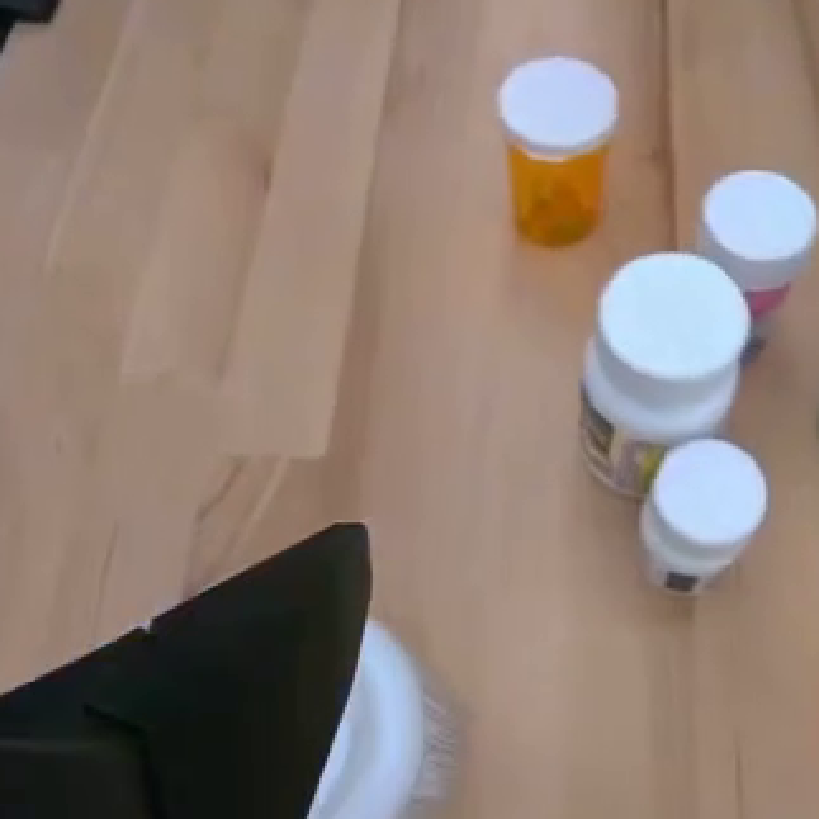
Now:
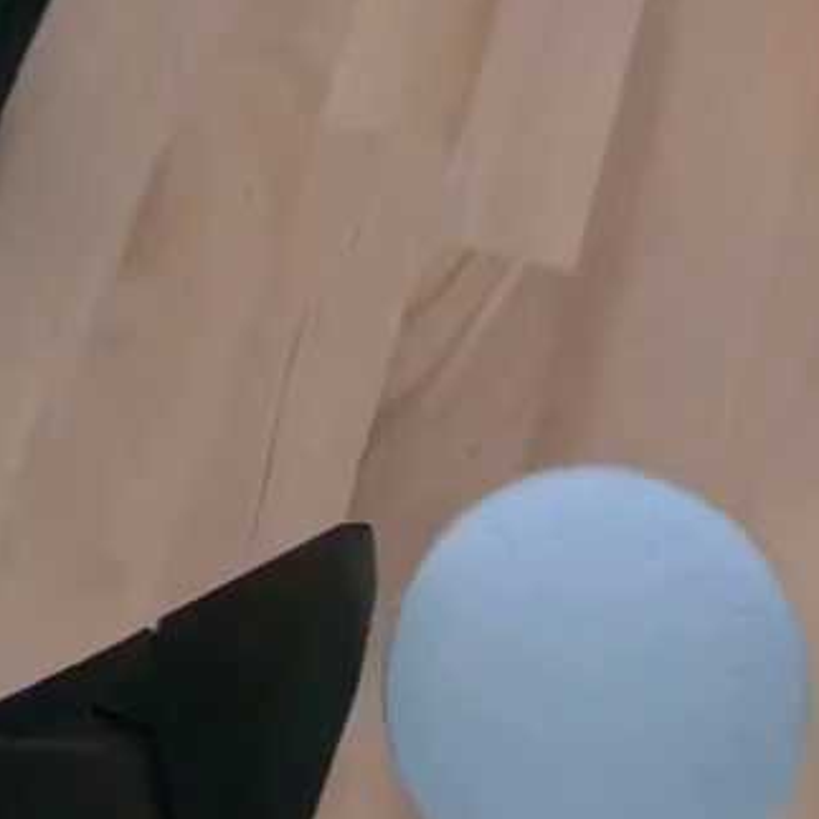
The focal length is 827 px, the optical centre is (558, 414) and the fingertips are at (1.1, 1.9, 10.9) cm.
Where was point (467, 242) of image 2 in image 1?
[241, 450]
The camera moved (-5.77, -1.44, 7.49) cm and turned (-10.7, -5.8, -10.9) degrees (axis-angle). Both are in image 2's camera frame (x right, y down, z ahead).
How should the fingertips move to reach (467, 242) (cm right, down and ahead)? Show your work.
In image 1: (241, 450)
Lens distortion: small
With the camera's turn undone = (241, 450) rotated by (10.7, 5.8, 10.9) degrees = (343, 245)
Shift in x = 343 - 467 = -124 px
Pixels from centre = 343 - 558 = -215 px
Depth = (focal length × move right - pixels from centre × move ahead) / shift = (827 × (-5.77) - (-215) × 7.49) / (-124) = (-4771.79 - (-1610.35)) / (-124) = -3161.44 / (-124) = 25.5 cm
Right of the camera = (x - centre x) × depth / focal length = (467 - 558) × 25.5 / 827 = -2.8 cm
Down from the camera = (y - centre y) × depth / focal length = (242 - 414) × 25.5 / 827 = -5.3 cm
From the fingertips = (right, down, depth) - fingertips = (-2.8, -5.3, 25.5) - (1.1, 1.9, 10.9) = (-3.9, -7.2, 14.6) cm
Between the fingers? no
